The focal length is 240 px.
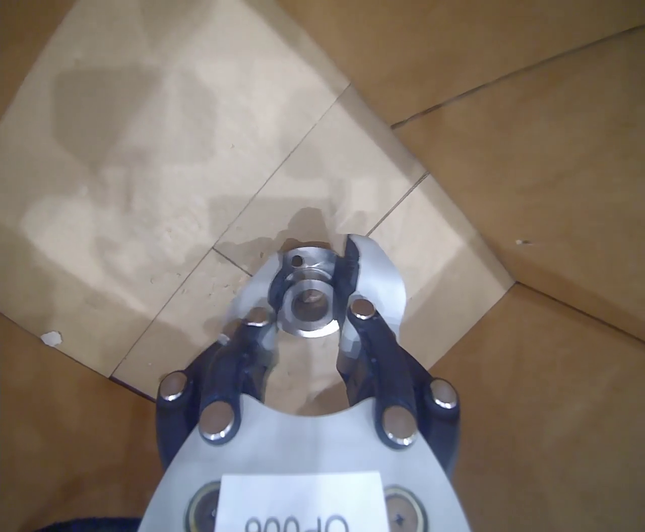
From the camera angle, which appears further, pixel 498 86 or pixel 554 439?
pixel 554 439

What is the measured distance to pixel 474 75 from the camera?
0.064m

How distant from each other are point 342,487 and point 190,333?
0.123 meters

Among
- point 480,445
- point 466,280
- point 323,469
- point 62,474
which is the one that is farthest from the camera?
point 466,280

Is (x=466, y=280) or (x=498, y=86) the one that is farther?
(x=466, y=280)

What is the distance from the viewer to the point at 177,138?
111mm

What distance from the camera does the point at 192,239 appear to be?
127 millimetres

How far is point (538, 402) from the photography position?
0.115 meters

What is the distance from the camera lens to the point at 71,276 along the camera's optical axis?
12.4cm

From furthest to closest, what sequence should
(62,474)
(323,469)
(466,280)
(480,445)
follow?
(466,280), (480,445), (62,474), (323,469)

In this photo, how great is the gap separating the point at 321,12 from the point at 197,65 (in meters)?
0.057

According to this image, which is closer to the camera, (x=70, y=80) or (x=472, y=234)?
(x=70, y=80)

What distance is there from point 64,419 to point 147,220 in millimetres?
110

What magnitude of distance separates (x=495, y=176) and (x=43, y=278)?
224 mm

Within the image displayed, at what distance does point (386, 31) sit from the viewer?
0.239 feet

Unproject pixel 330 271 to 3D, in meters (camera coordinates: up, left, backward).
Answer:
(-0.006, -0.009, -0.123)

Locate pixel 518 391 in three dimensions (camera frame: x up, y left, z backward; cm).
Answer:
(-7.3, -11.5, -12.5)

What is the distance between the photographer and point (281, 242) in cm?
13.5

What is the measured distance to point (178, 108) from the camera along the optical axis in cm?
10.7

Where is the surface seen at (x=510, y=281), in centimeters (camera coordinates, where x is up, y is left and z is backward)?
(-1.5, -14.0, -16.2)

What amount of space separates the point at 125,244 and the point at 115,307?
0.126 feet

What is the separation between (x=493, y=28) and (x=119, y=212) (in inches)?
6.19

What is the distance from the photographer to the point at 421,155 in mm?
122
